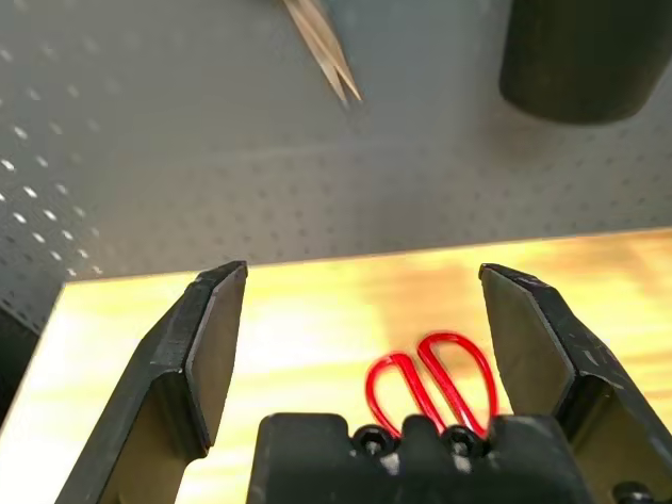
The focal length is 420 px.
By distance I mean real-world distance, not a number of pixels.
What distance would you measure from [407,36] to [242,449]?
0.283m

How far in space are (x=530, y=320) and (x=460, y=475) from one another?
0.162ft

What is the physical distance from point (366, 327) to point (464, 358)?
0.259ft

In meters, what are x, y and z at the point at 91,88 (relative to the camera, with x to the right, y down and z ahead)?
(-0.146, -0.098, 0.249)

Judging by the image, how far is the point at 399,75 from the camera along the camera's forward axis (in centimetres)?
25.5

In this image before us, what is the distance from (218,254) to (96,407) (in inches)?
5.91

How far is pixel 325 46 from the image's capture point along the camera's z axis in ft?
0.706

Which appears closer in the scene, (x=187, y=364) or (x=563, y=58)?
(x=187, y=364)

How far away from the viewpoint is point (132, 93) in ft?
0.830

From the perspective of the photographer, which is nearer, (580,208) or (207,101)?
(207,101)

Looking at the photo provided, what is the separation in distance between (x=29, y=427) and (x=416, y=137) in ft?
1.159

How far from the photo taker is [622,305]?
0.330 metres

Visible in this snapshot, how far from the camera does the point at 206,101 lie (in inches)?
10.24

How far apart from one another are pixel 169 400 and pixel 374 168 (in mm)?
253

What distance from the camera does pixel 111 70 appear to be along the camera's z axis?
242 mm

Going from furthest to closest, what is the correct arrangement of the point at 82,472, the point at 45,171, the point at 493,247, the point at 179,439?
the point at 493,247 > the point at 45,171 > the point at 179,439 > the point at 82,472

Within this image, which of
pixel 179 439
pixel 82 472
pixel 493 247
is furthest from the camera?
pixel 493 247

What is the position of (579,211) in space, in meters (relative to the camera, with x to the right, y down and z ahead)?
(0.208, -0.035, 0.355)

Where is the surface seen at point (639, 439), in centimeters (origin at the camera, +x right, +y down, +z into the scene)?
(4.7, 2.9, 6.4)

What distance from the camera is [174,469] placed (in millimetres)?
82

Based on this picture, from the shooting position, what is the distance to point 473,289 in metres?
0.353

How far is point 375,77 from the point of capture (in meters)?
0.255

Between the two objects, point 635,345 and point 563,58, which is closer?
point 563,58
